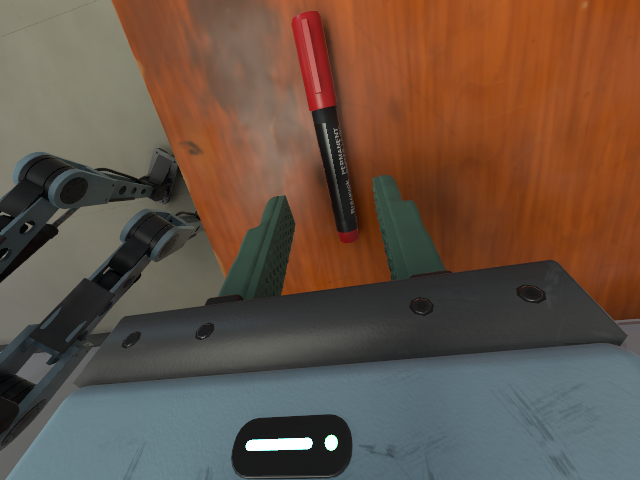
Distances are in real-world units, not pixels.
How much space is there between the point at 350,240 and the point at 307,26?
0.426 ft

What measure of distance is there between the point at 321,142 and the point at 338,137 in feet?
0.037

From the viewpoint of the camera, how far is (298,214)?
0.705 ft

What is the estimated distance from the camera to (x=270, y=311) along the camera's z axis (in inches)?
2.63

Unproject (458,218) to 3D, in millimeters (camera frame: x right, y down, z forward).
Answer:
(102, -16, 204)

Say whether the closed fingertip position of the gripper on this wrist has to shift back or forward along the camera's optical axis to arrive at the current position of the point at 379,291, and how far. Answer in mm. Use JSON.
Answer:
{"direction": "back", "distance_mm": 87}

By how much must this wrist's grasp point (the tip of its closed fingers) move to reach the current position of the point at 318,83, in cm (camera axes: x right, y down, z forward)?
(-0.7, -6.8, 0.6)

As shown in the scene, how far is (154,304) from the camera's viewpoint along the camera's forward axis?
1320mm

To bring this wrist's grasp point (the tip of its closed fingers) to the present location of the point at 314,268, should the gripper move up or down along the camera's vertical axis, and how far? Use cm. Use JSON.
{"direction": "down", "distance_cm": 4.5}

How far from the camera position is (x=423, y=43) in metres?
0.162

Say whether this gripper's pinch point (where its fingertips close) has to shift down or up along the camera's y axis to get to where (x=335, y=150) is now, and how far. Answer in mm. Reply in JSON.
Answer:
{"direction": "up", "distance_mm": 36}

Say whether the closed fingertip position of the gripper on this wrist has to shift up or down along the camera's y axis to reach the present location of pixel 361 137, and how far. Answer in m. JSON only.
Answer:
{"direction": "up", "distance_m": 0.049}

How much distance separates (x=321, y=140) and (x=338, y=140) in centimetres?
1.1

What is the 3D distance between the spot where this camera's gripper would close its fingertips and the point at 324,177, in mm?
55

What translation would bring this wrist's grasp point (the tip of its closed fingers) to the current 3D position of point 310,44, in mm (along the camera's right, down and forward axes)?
(-11, -85, -1)

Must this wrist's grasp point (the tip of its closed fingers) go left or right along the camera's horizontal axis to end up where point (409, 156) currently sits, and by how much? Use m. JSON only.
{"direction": "right", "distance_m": 0.055}

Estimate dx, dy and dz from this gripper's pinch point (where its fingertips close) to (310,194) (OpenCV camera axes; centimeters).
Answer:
(-1.3, -1.3, 5.6)

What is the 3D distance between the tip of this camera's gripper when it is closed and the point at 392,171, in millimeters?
68

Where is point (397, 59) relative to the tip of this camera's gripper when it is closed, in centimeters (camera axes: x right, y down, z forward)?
(4.0, -8.8, 1.5)

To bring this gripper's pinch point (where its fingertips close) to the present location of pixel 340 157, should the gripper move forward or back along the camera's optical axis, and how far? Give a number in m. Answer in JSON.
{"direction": "forward", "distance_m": 0.028}
